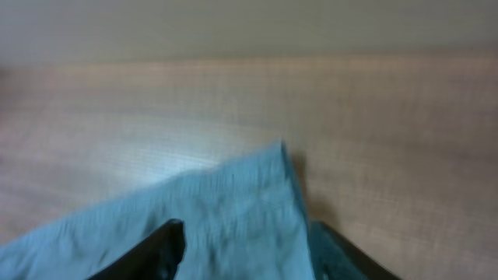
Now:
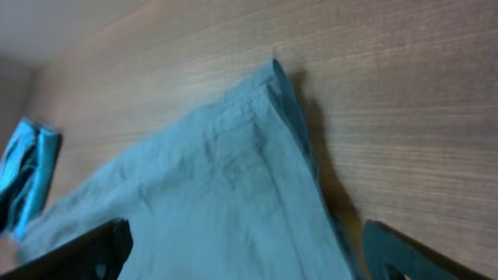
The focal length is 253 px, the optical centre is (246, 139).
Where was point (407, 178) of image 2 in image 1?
out of view
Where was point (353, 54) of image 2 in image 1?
[379, 227]
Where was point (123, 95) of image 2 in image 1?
[95, 153]
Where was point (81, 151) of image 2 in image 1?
[13, 201]
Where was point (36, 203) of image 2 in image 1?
out of view
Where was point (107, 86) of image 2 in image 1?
[77, 134]
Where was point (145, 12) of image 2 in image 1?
[147, 71]
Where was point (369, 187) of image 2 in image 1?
out of view
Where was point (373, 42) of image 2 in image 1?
[400, 223]
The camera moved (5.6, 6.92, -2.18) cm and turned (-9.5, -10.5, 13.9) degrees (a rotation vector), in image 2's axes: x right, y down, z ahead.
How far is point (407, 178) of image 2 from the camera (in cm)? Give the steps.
In image 1: out of view, so can't triangulate
Depth: about 14.9 cm
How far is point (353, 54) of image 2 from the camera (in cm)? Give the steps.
In image 1: (379, 227)
Lens distortion: small
Without the rotation = (379, 227) rotated by (9.5, 10.5, -13.9) degrees = (453, 148)
Parallax in x = 453 - 353 = 100 px
Pixels from centre = 453 - 246 = 207 px
Depth = (focal length * move right - pixels from centre * move ahead) / parallax = (253 * 5.6 - 207 * (-2.18)) / 100 = (1416.8 - (-451.26)) / 100 = 1868.06 / 100 = 18.7 cm
